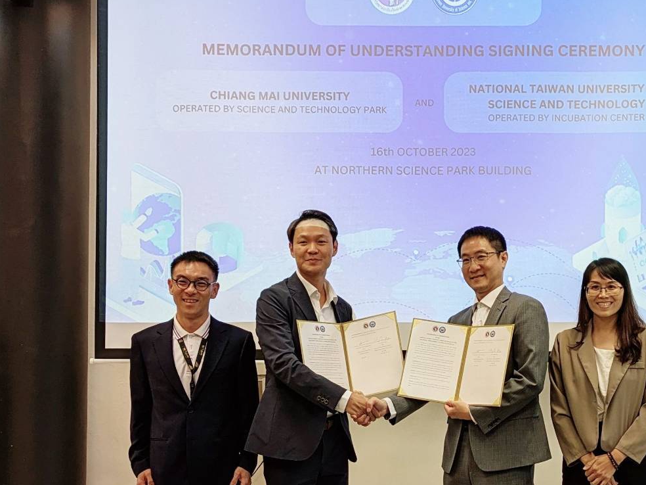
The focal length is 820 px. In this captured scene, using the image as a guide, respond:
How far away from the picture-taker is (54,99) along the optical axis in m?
4.45

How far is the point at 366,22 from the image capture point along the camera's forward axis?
12.8ft

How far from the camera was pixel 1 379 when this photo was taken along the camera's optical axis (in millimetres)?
4397

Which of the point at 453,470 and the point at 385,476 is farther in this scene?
the point at 385,476

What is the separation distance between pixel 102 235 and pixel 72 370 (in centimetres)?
100

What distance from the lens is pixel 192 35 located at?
3916 millimetres

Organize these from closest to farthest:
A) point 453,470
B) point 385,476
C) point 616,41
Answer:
1. point 453,470
2. point 616,41
3. point 385,476

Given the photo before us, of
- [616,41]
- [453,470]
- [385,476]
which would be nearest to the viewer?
[453,470]

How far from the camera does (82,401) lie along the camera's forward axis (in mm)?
4575

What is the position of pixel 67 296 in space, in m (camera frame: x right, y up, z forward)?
(-1.37, -0.29, 4.50)

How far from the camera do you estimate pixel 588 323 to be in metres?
3.10

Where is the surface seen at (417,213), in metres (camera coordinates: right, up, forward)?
(0.45, 0.13, 3.87)

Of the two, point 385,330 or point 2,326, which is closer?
point 385,330

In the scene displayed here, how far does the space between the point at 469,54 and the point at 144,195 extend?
167 centimetres

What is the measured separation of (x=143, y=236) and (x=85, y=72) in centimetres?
119

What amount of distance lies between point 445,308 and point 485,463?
3.66 feet

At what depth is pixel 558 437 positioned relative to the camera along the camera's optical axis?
305 cm

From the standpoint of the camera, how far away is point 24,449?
173 inches

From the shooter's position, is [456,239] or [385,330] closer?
[385,330]

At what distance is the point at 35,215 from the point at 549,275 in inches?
105

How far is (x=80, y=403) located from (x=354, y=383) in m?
2.13

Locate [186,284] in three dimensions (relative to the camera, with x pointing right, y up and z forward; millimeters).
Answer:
(-505, -158, 3086)

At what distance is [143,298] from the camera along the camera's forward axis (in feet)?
12.9
